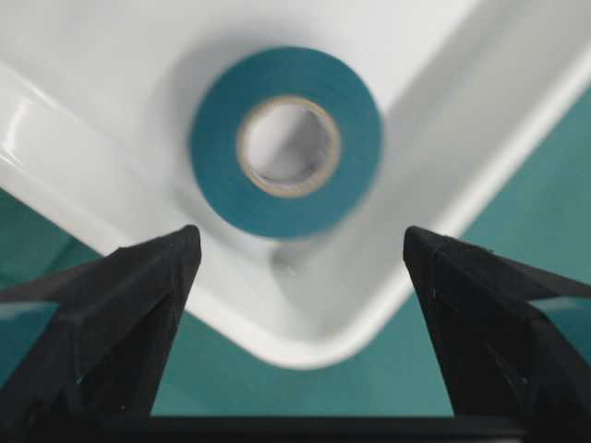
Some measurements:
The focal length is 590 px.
How much more distant from the viewpoint is the surface at x=511, y=178 than the surface at x=321, y=349?
A: 0.8 cm B: 1.8 cm C: 0.4 cm D: 3.8 cm

D

Hey, which is nearer the camera, the surface at x=533, y=138 or the surface at x=563, y=208?
A: the surface at x=533, y=138 B: the surface at x=563, y=208

A

What depth does the camera see the surface at x=319, y=78 at?
A: 9.9 cm B: 4.7 cm C: 21.0 cm D: 2.2 cm

C

Along the viewing direction, how far away is the surface at x=247, y=97?
A: 74.6 cm B: 39.3 cm C: 141.4 cm D: 20.7 cm

D

From the camera, how far is the surface at x=66, y=101?
A: 97.4 cm B: 21.5 cm C: 45.7 cm

B

Length of the straight line joining the surface at x=563, y=208 and the surface at x=319, y=78?
A: 6.6 cm B: 49.4 cm C: 12.9 cm D: 25.2 cm

C

